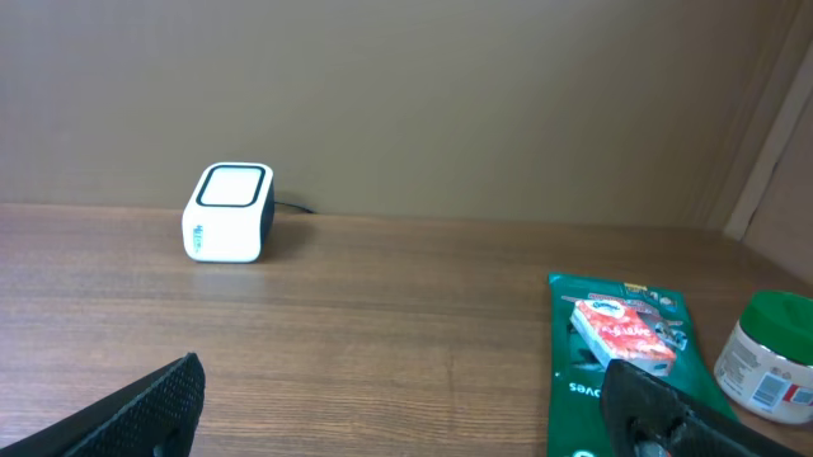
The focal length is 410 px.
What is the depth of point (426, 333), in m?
0.401
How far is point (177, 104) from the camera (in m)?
0.565
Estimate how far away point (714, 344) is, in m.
0.408
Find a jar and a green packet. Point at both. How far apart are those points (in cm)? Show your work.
Jar: pixel (764, 367), depth ≈ 31.5 cm
Green packet: pixel (577, 433), depth ≈ 28.8 cm
Difference across the image ≈ 16.0 cm
Depth difference = 31.5 − 28.8 = 2.7 cm
Total distance = √(difference across the image² + depth difference²) = √(16.0² + 2.7²) = 16.2 cm
